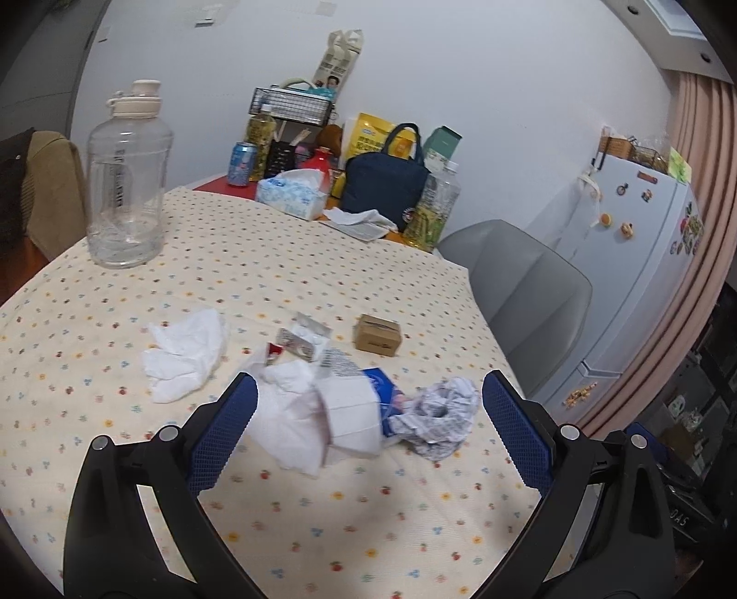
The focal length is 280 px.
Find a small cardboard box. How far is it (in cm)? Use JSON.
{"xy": [374, 335], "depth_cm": 29.4}
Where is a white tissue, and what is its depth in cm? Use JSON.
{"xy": [193, 344], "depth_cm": 20.4}
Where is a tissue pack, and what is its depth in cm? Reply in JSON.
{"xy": [293, 192], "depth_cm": 54.2}
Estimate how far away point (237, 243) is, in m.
0.399
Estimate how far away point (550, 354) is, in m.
0.527
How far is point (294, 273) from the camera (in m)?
0.387
